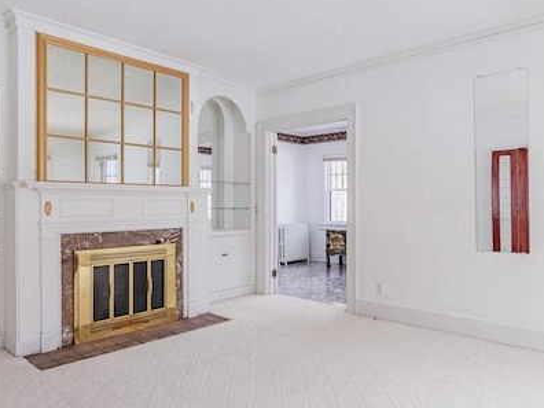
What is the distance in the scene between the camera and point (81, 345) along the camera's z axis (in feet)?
12.8

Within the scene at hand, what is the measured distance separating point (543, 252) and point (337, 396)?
202 centimetres

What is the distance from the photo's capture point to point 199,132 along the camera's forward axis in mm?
6136

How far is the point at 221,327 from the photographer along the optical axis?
438cm

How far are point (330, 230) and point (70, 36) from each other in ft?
16.7

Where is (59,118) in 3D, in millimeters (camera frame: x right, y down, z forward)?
(-1735, -699, 3938)

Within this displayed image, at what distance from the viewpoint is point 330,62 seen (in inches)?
187

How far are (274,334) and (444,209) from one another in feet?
6.07

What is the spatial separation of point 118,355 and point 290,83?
3.37 m

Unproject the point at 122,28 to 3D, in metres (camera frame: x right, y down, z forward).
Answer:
(-1.21, -1.43, 3.89)

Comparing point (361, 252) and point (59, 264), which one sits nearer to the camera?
point (59, 264)

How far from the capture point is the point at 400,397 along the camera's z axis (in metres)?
2.88

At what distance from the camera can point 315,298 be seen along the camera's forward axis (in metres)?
5.61

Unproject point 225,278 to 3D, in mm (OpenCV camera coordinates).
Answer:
(-527, 851, 5540)

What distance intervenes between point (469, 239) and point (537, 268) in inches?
22.3

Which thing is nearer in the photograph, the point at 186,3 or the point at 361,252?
the point at 186,3

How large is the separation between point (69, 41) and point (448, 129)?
3.29 meters

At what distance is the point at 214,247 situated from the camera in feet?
17.8

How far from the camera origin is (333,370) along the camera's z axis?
3319mm

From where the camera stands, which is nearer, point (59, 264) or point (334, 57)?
point (59, 264)

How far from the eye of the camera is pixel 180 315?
15.4 feet
